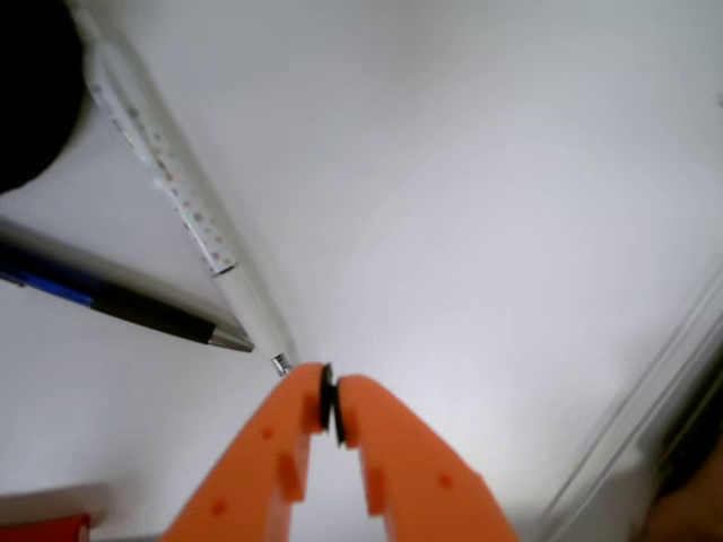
Q1. Would you say the spot at (371, 306) is behind the spot at (703, 339), depth-wise, from the camera's view? Answer yes or no.
A1. No.

Q2. Quick one: the spot at (461, 258) or the spot at (671, 437), which is farther out from the camera?
A2. spot at (671, 437)

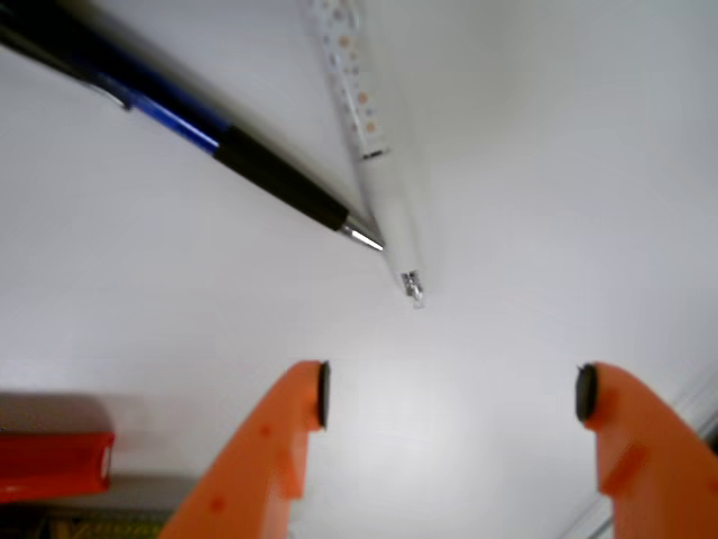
Q3. Quick one: the spot at (683, 207) or the spot at (186, 464), which is farther out from the camera?
A3. spot at (683, 207)

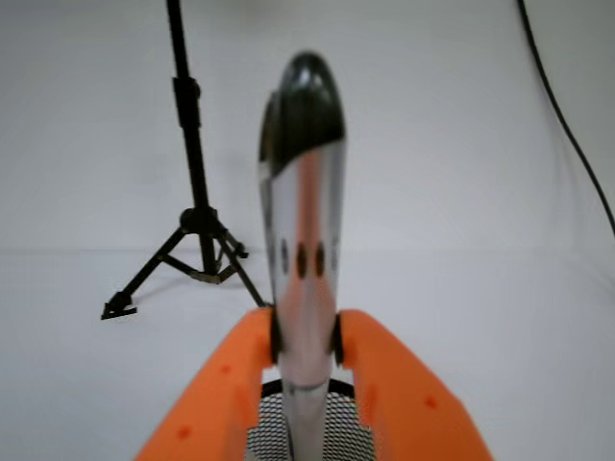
Q4. Quick one: the spot at (474, 122) or the spot at (279, 13), which is farther out from the camera?
A4. spot at (474, 122)

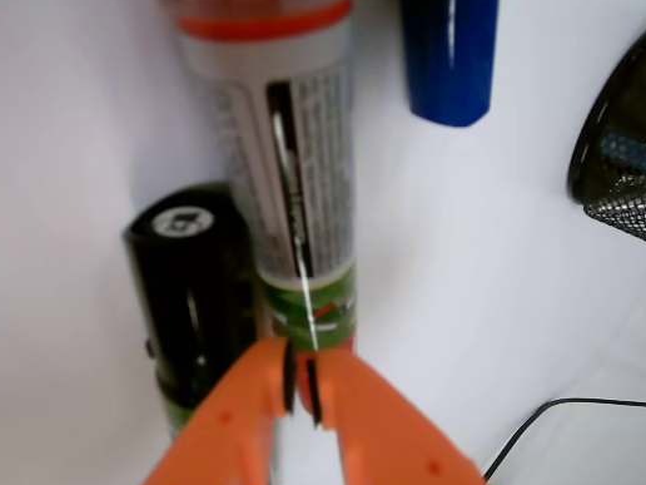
Q5. Quick one: the spot at (5, 62) or the spot at (406, 305), which is farther out from the camera?
A5. spot at (406, 305)

